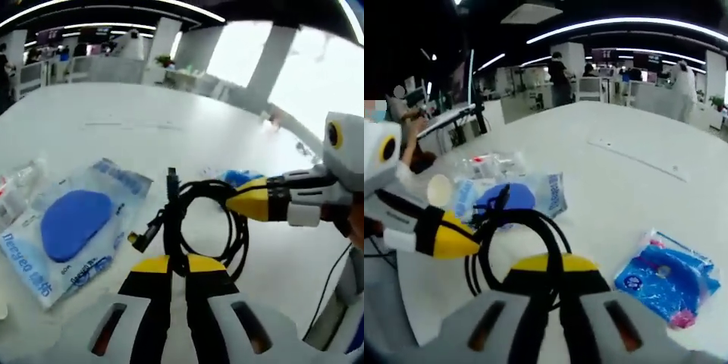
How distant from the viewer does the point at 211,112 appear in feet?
2.32

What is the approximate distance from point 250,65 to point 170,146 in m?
3.33

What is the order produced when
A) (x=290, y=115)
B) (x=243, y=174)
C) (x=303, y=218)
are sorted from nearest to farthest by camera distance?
1. (x=303, y=218)
2. (x=243, y=174)
3. (x=290, y=115)

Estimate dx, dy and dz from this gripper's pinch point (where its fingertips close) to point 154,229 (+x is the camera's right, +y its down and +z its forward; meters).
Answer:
(-0.013, -0.017, 0.001)

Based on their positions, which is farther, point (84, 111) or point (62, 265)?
point (84, 111)

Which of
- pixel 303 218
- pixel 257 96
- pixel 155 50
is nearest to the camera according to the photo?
pixel 303 218

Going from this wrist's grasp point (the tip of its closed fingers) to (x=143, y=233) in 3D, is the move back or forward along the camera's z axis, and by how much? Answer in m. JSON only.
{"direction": "forward", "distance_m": 0.071}

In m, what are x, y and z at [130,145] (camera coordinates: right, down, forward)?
(-0.108, -0.079, 0.324)

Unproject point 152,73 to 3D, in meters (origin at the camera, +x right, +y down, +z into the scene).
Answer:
(-0.505, -2.004, 2.438)

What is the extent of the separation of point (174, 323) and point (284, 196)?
6.63 inches

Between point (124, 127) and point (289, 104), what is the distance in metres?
2.56

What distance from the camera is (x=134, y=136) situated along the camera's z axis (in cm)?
35.2

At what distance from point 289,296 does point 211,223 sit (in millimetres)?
195

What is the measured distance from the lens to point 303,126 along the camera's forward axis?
1707mm

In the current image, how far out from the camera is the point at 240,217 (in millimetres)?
168

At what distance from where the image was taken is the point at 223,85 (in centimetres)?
246.3

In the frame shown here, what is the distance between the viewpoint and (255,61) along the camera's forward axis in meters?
2.23

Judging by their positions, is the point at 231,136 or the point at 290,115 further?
the point at 290,115

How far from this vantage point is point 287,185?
14.5cm

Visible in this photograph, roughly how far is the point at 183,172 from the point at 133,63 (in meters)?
1.15

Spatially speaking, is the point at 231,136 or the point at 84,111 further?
the point at 231,136

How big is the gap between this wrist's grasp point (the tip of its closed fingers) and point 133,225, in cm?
9.2

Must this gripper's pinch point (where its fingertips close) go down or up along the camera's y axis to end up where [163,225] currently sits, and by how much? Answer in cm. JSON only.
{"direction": "up", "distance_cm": 2.0}

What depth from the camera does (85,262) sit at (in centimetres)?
13.4

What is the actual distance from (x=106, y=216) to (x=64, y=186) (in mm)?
81

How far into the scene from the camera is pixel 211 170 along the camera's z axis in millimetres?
340

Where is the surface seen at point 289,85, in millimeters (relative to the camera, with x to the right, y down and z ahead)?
(1697, -1516, 1764)
